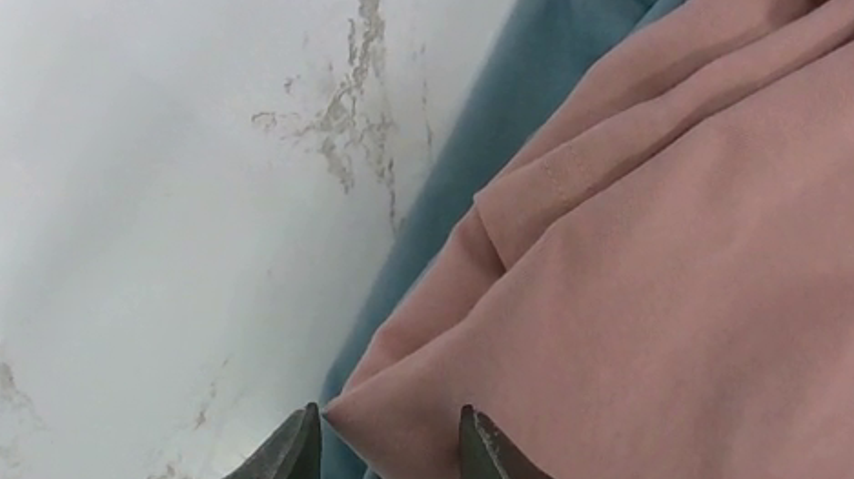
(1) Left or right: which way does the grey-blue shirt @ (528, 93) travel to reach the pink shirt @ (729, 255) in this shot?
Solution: right
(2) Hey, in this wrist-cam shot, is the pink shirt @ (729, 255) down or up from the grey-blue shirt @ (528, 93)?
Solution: down
